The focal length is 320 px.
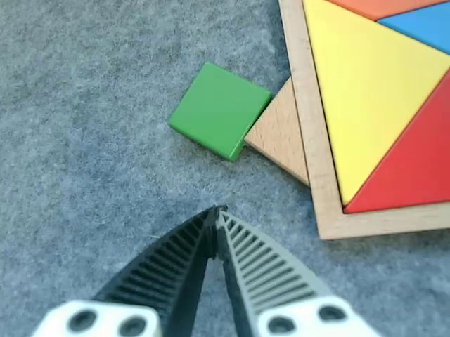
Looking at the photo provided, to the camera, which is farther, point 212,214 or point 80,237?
point 80,237

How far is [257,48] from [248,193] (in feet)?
0.236

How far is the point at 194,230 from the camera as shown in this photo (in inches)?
4.51

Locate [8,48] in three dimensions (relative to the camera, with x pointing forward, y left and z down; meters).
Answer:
(0.204, 0.140, -0.077)

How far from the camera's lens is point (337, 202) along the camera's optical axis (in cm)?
12.6

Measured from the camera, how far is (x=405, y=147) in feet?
0.397

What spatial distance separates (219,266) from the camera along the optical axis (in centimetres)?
14.3

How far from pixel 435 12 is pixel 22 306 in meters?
0.237

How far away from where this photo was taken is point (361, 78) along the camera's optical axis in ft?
0.428

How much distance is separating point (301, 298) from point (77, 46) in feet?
0.606

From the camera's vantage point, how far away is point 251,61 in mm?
157

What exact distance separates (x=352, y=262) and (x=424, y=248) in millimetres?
27

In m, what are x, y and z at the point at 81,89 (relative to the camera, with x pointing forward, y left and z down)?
(0.182, 0.082, -0.045)

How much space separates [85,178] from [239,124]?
8.9cm

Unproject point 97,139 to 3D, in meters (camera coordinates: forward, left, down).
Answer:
(0.172, 0.069, -0.015)

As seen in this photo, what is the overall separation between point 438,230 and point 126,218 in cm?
13.7

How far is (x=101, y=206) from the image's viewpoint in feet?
0.539

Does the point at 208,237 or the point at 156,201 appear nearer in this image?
the point at 208,237

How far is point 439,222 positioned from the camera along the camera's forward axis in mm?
115

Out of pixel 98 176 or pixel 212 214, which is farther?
pixel 98 176

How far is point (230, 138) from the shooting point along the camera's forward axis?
14.1 cm

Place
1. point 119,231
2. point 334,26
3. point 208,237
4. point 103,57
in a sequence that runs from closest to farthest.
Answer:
point 208,237 → point 334,26 → point 119,231 → point 103,57

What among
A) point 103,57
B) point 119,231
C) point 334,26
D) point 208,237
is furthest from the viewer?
point 103,57
